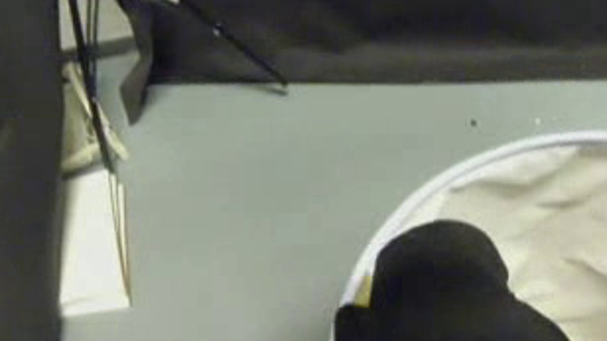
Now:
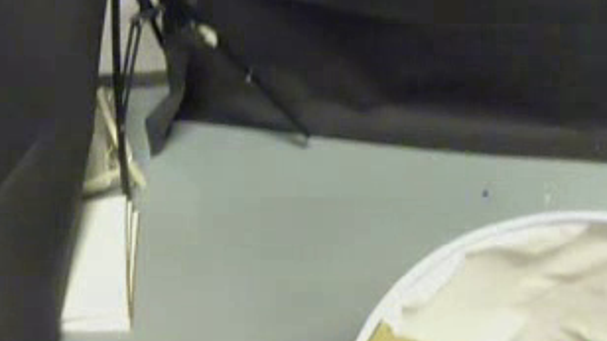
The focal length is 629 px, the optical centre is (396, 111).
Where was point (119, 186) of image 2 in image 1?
[99, 160]
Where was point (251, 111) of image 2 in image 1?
[224, 65]
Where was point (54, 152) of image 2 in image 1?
[27, 136]
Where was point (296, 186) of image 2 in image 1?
[280, 139]
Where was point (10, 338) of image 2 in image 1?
[11, 332]
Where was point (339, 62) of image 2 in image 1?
[307, 7]
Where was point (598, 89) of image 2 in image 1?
[576, 10]
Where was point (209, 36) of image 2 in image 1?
out of view
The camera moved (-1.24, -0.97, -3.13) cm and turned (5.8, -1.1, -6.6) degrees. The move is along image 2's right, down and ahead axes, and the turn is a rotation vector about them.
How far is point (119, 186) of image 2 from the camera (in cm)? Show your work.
Same point in image 1: (99, 160)
Lens distortion: too large to triangulate
Depth by eye: about 99.7 cm
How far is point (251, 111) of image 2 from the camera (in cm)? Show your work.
Same point in image 1: (224, 65)
Lens distortion: too large to triangulate
Depth by eye: about 110.1 cm
